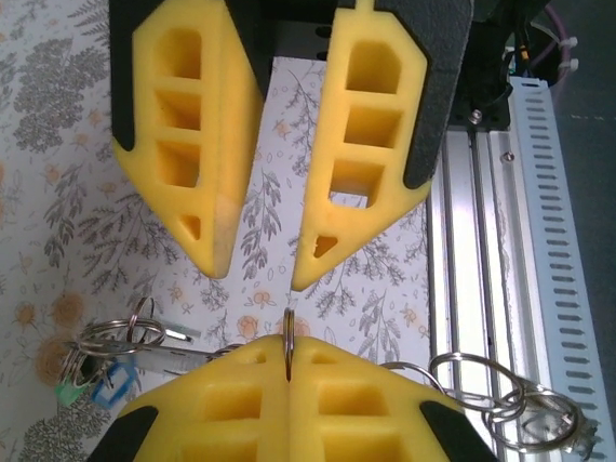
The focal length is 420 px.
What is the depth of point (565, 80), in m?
0.44
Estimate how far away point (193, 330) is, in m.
0.36
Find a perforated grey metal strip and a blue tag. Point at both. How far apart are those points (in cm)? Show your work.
Perforated grey metal strip: at (571, 342), depth ≈ 34.0 cm
Blue tag: at (121, 374), depth ≈ 34.4 cm
Difference across the image ≈ 37.0 cm
Depth difference = 34.4 − 34.0 = 0.4 cm
Straight-line distance = √(difference across the image² + depth difference²) = √(37.0² + 0.4²) = 37.0 cm
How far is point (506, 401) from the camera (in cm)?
32.4
